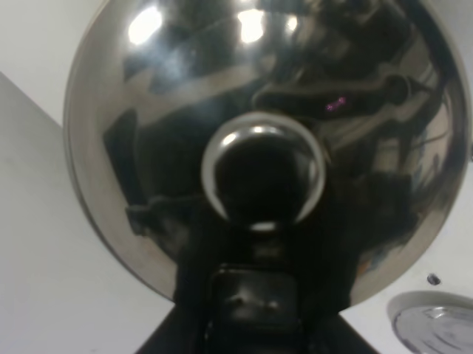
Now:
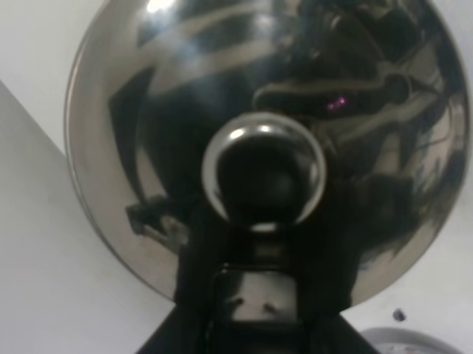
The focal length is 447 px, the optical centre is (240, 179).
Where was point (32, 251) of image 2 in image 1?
[68, 244]
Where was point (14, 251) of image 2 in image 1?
[52, 246]
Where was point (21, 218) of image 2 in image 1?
[54, 215]
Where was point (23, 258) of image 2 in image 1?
[61, 252]
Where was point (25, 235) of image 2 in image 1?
[60, 230]
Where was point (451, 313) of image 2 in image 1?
out of view
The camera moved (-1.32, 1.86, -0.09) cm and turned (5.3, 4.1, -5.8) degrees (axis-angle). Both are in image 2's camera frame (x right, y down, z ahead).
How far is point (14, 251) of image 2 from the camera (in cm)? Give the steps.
Match in image 1: (52, 246)
Lens distortion: small
Corrected for the turn = (52, 246) rotated by (-5.3, -4.1, 5.8) degrees = (1, 270)
Parallax in y = 270 − 251 = 19 px
Pixels from centre = 270 − 179 = 91 px
Depth = (focal length × move down − pixels from centre × move ahead) / parallax = (447 × 1.86 − 91 × (-0.09)) / 19 = (831.42 − (-8.19)) / 19 = 839.61 / 19 = 44.2 cm
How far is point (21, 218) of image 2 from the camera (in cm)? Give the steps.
Match in image 1: (54, 215)
Lens distortion: small
Corrected for the turn = (54, 215) rotated by (-5.3, -4.1, 5.8) degrees = (8, 237)
Parallax in y = 237 − 218 = 19 px
Pixels from centre = 237 − 179 = 58 px
Depth = (focal length × move down − pixels from centre × move ahead) / parallax = (447 × 1.86 − 58 × (-0.09)) / 19 = (831.42 − (-5.22)) / 19 = 836.64 / 19 = 44.0 cm
